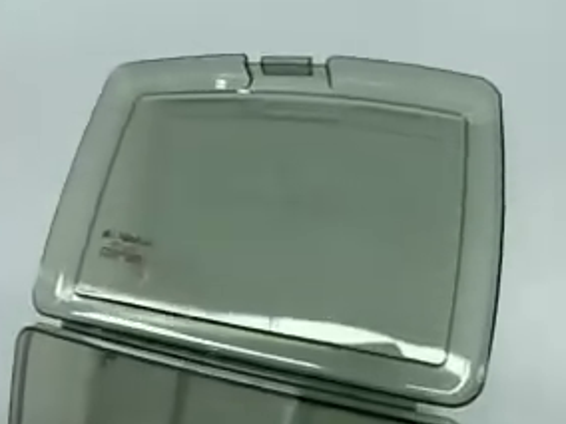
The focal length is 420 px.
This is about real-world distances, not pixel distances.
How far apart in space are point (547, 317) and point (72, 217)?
0.194 meters

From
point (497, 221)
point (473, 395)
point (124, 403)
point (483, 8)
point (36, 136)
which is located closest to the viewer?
point (473, 395)

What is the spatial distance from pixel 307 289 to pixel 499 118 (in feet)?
0.304

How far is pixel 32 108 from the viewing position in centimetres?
23.1

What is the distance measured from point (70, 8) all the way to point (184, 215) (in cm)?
21.9

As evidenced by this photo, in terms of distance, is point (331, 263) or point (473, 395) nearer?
point (473, 395)

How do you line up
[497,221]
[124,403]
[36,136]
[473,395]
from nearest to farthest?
[473,395] → [497,221] → [124,403] → [36,136]

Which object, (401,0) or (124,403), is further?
(401,0)

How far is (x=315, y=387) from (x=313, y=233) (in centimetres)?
5.2

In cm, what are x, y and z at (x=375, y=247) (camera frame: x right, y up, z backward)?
(3.0, -1.1, -13.6)

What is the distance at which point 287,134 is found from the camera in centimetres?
15.6

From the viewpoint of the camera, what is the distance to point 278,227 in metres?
0.145

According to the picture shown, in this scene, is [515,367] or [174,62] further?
[174,62]

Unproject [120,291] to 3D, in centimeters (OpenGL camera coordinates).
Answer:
(-6.0, -2.7, -14.6)

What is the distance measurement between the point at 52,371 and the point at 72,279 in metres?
0.039

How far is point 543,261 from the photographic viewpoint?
14.7 cm

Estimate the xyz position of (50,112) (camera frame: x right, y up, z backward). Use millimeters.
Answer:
(-136, 69, -225)

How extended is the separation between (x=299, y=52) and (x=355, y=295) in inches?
4.90

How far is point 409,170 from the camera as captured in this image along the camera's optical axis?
14.3 cm

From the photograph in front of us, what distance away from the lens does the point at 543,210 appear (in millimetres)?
153

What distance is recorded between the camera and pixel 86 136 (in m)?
0.168

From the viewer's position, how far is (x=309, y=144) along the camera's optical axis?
15.3cm

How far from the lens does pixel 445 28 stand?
18.7cm
